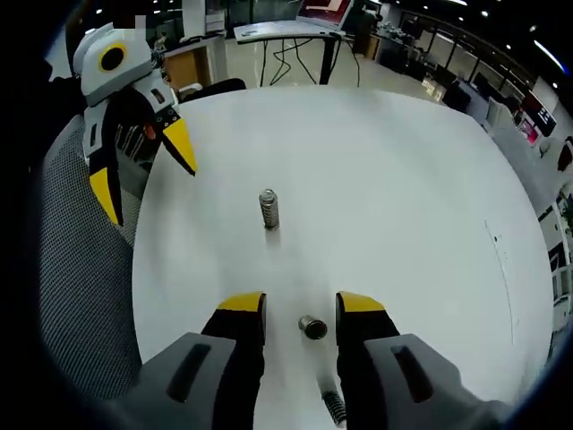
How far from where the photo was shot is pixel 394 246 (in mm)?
199

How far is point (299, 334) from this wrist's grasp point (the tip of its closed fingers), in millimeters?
58

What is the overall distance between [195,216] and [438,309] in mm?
320

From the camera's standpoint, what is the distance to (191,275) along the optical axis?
0.172 meters

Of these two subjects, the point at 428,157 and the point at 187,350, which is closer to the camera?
the point at 187,350

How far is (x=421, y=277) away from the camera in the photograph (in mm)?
179

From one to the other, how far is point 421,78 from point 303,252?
4.957 metres

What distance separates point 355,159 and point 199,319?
0.292 meters

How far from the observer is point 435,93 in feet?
8.709

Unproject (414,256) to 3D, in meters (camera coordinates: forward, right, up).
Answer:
(0.193, 0.146, -0.055)

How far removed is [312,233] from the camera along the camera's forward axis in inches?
8.06

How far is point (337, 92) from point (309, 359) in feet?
1.663

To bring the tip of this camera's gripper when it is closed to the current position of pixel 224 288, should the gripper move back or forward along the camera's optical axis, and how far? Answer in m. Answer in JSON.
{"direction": "forward", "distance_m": 0.043}

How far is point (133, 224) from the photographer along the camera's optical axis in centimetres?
21.7

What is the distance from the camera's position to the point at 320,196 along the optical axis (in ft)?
0.755

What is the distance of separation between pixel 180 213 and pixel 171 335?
14.8 centimetres

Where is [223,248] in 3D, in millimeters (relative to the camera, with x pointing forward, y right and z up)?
(190, -75, -40)

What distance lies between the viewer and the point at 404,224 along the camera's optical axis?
21.5cm

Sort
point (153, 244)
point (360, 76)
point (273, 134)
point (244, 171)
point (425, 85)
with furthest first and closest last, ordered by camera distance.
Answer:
point (425, 85)
point (360, 76)
point (273, 134)
point (244, 171)
point (153, 244)

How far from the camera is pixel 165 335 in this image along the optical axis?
133mm

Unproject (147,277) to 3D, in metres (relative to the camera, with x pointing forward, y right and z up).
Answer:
(0.164, -0.173, -0.078)

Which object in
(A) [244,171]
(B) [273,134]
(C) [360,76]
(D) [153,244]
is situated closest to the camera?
(D) [153,244]

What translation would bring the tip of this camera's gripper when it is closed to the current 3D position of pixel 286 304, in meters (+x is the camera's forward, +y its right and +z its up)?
(0.040, -0.011, -0.027)

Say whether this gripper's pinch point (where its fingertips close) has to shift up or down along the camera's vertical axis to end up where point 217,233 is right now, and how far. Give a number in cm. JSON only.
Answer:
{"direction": "up", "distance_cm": 3.7}

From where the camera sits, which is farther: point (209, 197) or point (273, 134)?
point (273, 134)

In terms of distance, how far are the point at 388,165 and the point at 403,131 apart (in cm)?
14.3
